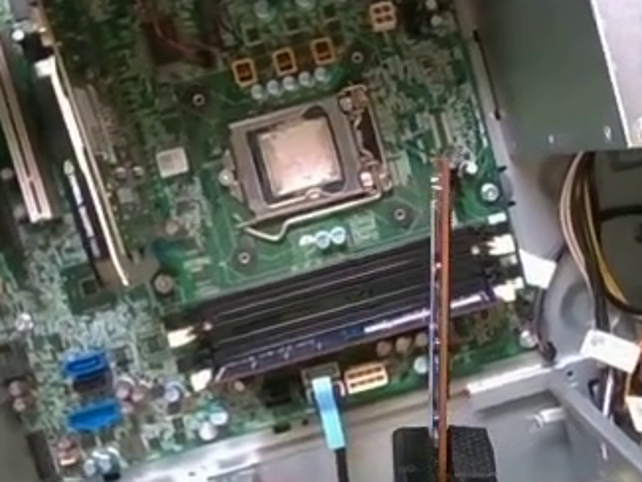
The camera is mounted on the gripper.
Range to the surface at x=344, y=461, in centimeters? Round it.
36 cm

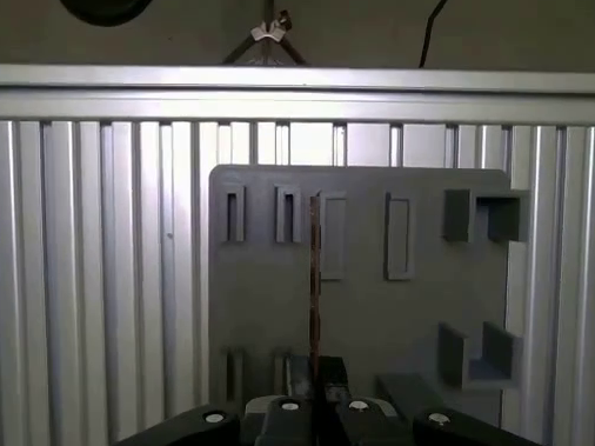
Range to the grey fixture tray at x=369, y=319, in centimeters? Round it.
32 cm

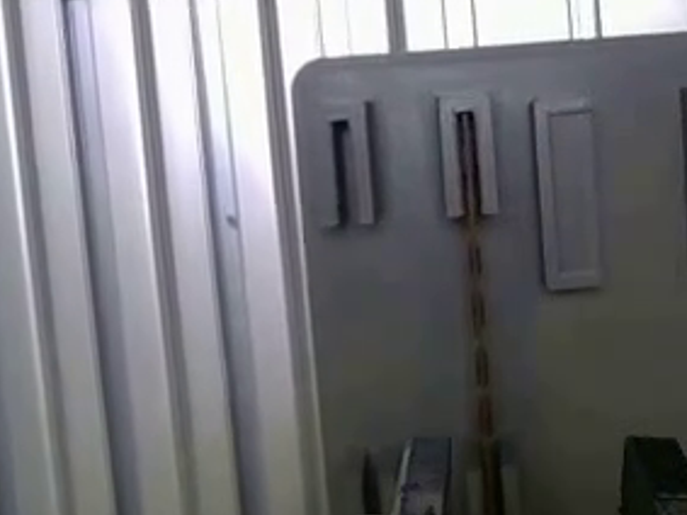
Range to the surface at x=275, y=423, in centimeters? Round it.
32 cm

